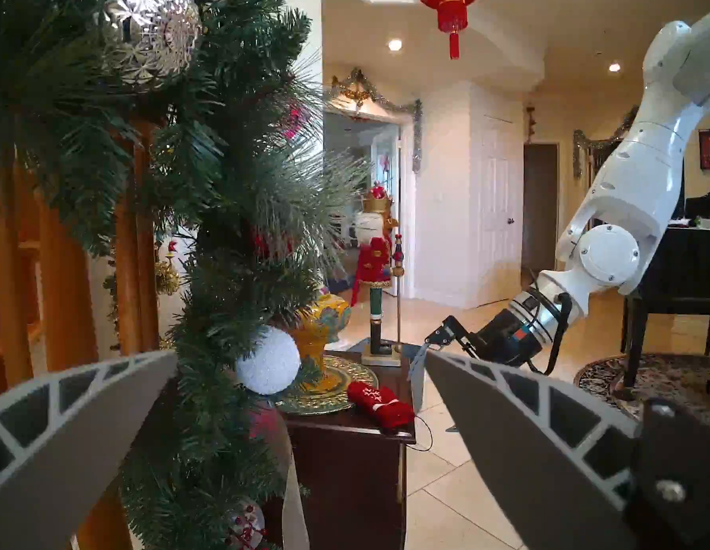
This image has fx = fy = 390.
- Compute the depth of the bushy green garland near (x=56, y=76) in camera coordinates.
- 7 inches
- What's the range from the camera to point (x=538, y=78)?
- 143 inches
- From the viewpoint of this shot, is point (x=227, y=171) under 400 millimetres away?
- yep
